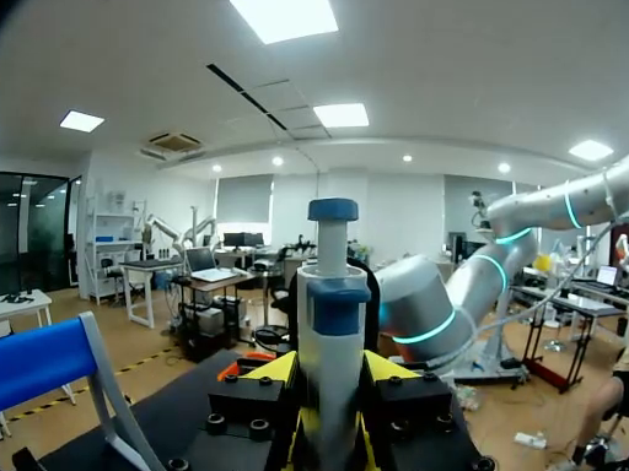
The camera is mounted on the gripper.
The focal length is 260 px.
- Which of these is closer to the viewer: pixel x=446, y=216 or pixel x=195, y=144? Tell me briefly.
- It's pixel x=195, y=144.
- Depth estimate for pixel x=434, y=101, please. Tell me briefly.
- Somewhere near 7.6 feet.
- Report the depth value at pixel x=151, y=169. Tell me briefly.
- The depth is 14.9 feet.
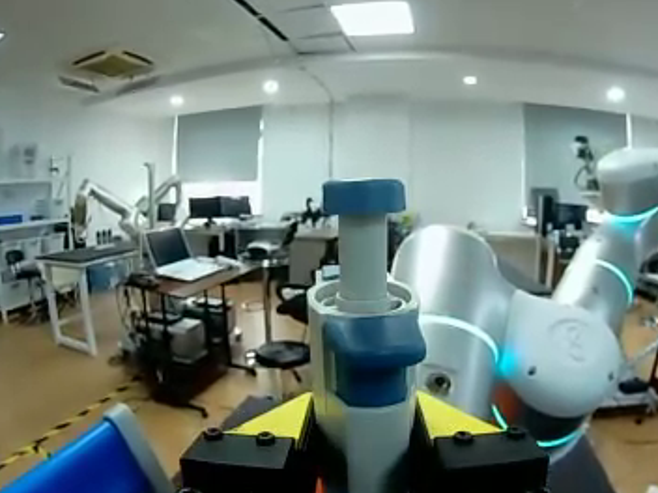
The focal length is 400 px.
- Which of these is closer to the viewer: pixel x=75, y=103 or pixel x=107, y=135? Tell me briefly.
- It's pixel x=75, y=103.
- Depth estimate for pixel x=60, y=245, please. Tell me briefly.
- Somewhere near 13.3 feet.
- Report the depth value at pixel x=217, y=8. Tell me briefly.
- The depth is 8.4 feet.
